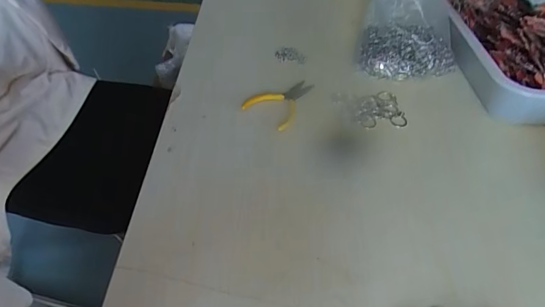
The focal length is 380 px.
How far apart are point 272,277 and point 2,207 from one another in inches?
27.91

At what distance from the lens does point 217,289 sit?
1.214 feet

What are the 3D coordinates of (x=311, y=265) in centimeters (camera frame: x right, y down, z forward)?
(4.0, 11.5, 39.3)

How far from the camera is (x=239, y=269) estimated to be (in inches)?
15.14

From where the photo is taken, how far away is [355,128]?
0.533m

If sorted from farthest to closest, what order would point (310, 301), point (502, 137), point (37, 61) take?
point (37, 61), point (502, 137), point (310, 301)

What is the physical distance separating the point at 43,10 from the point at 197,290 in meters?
0.947

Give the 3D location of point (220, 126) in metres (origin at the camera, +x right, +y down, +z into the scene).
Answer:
(-0.070, -0.036, 0.520)

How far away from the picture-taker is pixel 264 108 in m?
0.549

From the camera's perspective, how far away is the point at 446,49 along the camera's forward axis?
0.609 m

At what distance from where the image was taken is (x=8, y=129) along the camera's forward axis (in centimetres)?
85.7

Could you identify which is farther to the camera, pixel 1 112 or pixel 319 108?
pixel 1 112

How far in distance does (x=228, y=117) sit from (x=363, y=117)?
0.627 ft

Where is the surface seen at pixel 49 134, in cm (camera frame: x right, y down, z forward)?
(-53.0, -4.4, 91.0)

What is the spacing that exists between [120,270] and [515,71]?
22.24 inches

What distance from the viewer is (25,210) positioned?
0.759 m

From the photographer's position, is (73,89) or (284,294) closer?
(284,294)

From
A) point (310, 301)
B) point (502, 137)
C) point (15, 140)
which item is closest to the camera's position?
point (310, 301)

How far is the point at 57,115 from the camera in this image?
3.233 ft

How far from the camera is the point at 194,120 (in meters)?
0.532

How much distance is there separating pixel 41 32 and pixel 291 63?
0.718 meters

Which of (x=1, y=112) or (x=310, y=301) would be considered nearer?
(x=310, y=301)

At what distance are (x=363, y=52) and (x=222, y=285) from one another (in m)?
0.437
